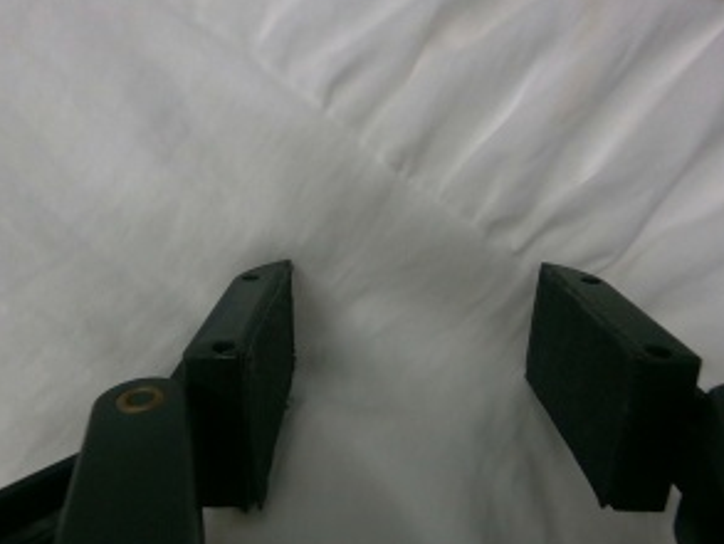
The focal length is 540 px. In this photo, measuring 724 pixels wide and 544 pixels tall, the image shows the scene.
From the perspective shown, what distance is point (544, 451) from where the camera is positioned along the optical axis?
0.100m

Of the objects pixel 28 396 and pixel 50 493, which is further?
pixel 28 396

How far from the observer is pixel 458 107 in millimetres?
130

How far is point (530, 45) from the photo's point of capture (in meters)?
0.133

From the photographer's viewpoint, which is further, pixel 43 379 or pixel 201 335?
pixel 43 379

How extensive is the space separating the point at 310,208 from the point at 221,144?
4.0cm

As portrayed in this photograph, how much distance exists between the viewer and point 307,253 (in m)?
0.123

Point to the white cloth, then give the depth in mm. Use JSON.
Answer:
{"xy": [144, 159], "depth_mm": 152}

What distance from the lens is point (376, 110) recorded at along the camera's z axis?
0.133m

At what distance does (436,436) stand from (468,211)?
0.050 metres

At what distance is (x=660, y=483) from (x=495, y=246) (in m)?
0.059

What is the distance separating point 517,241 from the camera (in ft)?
0.388

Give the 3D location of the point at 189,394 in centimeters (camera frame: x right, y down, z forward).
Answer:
(-2.3, 1.7, 7.2)

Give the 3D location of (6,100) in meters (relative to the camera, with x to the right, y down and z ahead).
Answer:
(-0.117, -0.056, 0.176)

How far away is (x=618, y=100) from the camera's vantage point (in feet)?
0.414

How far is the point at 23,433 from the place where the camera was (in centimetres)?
12.9

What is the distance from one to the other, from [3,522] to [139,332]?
2.83 inches

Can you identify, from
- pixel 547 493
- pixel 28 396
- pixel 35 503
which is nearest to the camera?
pixel 35 503
